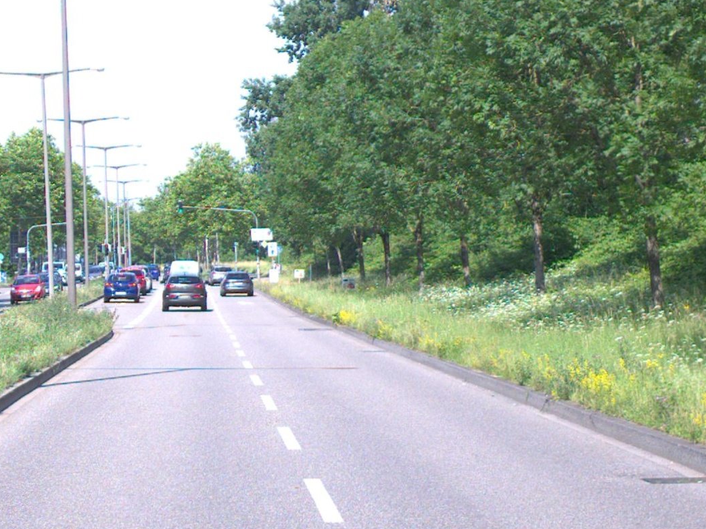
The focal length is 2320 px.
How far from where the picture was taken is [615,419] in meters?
22.7

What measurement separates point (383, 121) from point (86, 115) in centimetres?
1110

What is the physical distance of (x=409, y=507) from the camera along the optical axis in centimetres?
1500

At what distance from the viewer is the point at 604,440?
21.1 meters

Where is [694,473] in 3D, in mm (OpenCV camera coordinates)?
(2603, 1587, 17847)

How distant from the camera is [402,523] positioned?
14.1 m

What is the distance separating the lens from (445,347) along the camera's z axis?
41.3 meters

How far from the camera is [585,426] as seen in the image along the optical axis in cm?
2311

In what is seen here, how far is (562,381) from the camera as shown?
89.7 feet

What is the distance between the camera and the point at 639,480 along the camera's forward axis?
17.5 m

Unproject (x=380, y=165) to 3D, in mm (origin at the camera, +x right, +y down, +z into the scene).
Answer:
(811, -2932, 69570)

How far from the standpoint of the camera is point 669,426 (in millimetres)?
20751

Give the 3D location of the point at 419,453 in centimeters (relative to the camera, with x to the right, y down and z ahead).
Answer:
(56, 158, 1953)

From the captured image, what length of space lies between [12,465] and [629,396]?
7.43m
